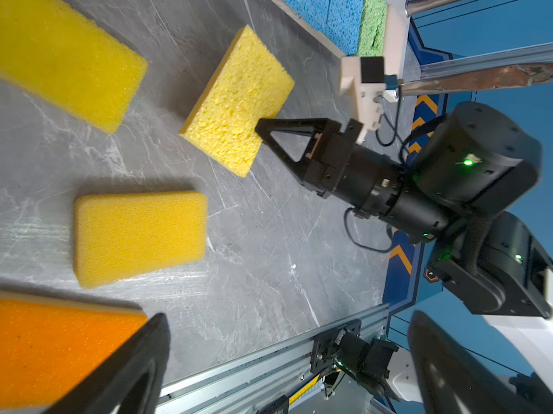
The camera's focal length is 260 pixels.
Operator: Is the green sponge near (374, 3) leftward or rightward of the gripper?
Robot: right
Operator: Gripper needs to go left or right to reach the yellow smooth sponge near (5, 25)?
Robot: left
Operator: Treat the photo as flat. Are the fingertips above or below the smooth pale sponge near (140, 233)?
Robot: below
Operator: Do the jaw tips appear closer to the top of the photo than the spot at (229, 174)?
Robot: no
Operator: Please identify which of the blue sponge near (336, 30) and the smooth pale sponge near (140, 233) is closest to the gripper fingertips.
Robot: the smooth pale sponge
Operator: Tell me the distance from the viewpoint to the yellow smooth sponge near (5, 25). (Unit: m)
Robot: 0.168 m
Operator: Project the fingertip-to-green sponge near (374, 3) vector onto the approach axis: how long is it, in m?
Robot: 0.401 m
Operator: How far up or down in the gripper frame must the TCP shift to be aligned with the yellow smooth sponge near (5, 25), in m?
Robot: 0.098 m up
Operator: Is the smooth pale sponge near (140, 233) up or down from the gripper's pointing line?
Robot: down
